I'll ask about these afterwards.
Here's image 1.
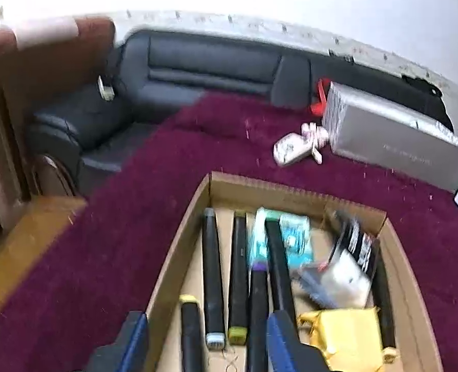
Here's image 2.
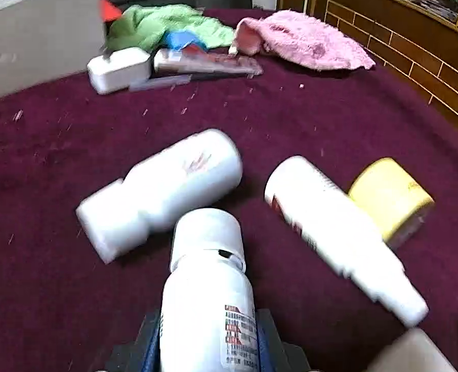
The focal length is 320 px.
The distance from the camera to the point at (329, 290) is 0.14 m.
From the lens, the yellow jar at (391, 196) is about 0.14 m away.
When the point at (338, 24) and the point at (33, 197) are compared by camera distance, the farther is the point at (338, 24).
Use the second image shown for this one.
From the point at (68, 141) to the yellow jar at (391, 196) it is 0.21 m.
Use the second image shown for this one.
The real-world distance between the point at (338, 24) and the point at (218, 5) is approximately 0.50 m.
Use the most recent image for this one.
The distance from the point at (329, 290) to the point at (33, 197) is 0.18 m.
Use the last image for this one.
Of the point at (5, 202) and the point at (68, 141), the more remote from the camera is the point at (68, 141).
